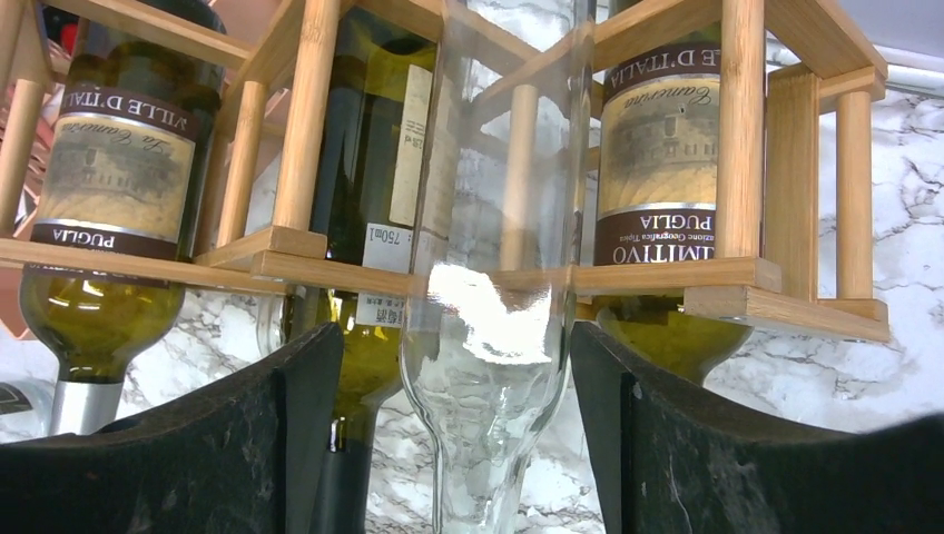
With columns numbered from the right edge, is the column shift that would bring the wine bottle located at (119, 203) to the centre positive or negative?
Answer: Negative.
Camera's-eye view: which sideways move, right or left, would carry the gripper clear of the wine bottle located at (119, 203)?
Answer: Right.
